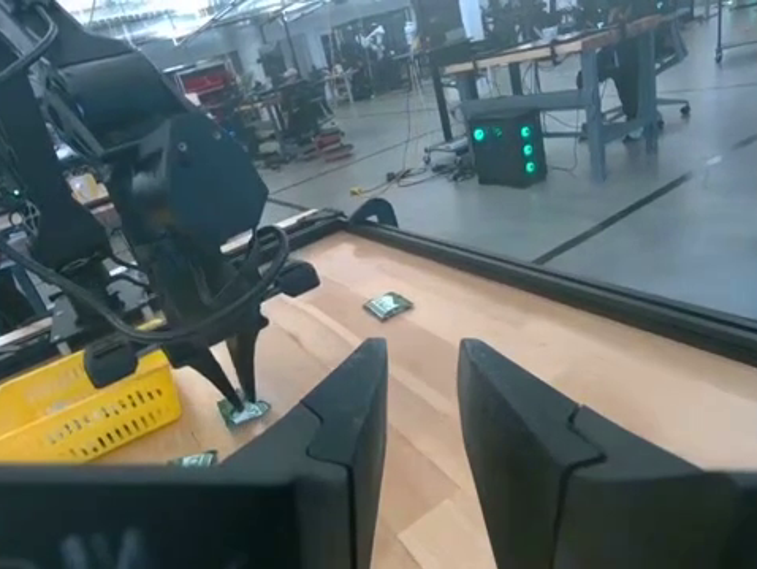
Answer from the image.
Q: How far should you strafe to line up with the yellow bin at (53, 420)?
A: Left by 258 millimetres.
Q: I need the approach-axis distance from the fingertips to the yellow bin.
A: 231 millimetres.
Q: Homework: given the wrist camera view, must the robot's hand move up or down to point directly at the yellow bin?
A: Down.
